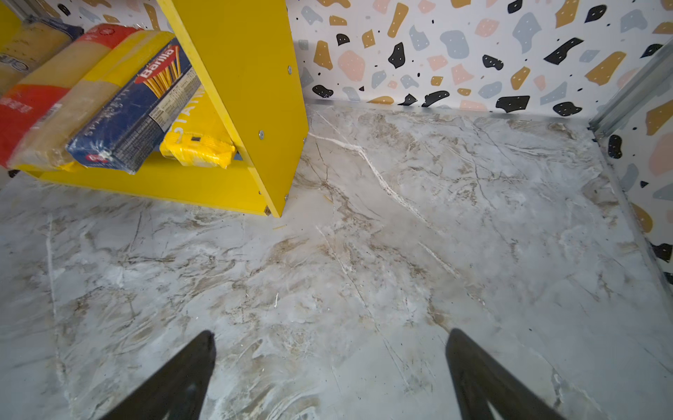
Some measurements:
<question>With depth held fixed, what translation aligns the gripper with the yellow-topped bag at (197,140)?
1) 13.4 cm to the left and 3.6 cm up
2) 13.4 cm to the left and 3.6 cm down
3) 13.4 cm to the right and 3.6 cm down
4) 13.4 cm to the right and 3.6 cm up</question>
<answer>1)</answer>
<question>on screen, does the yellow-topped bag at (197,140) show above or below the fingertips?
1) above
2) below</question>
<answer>1)</answer>
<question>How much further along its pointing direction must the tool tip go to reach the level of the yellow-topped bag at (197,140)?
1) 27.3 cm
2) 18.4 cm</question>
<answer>2)</answer>
